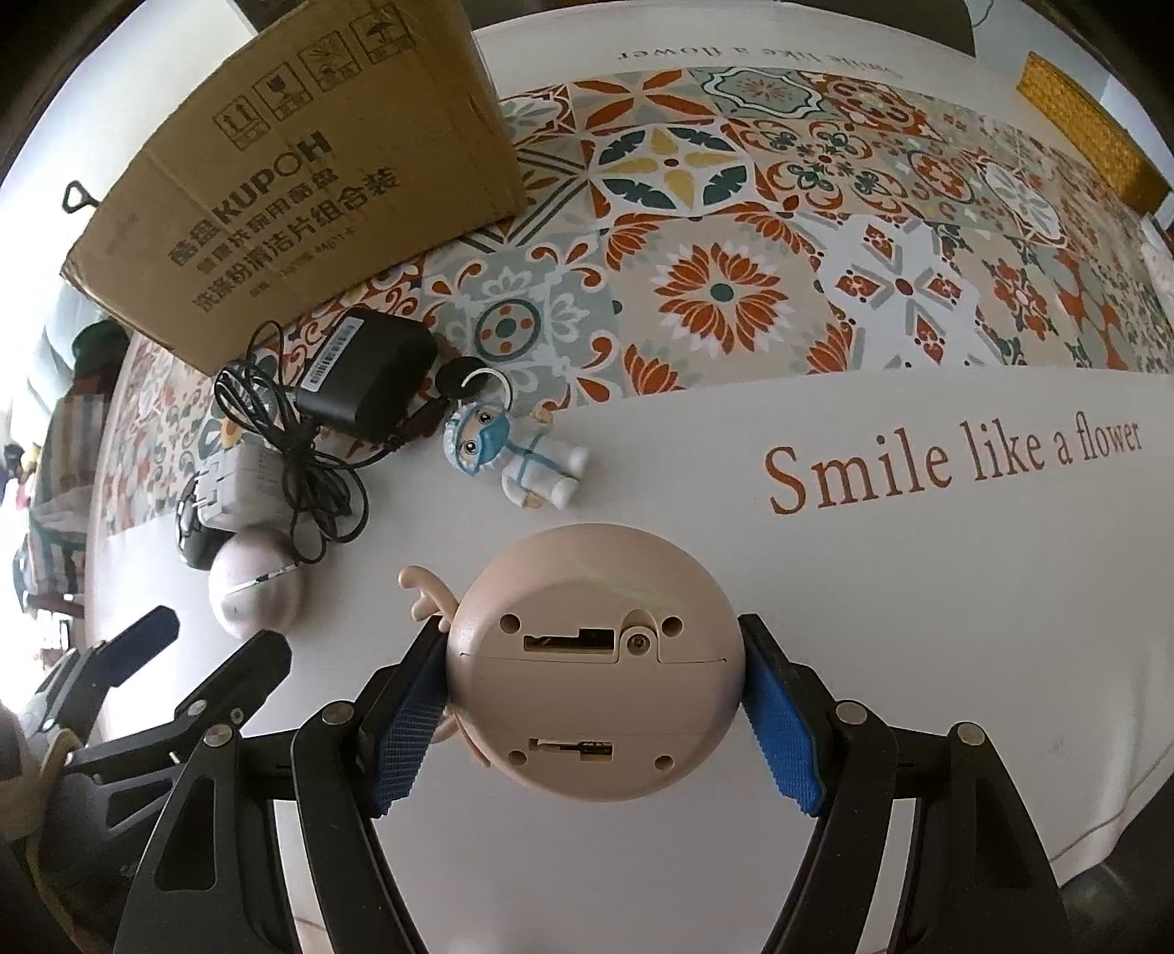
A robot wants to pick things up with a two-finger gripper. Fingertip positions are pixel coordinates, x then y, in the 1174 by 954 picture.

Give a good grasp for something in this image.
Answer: [[485, 522], [559, 400]]

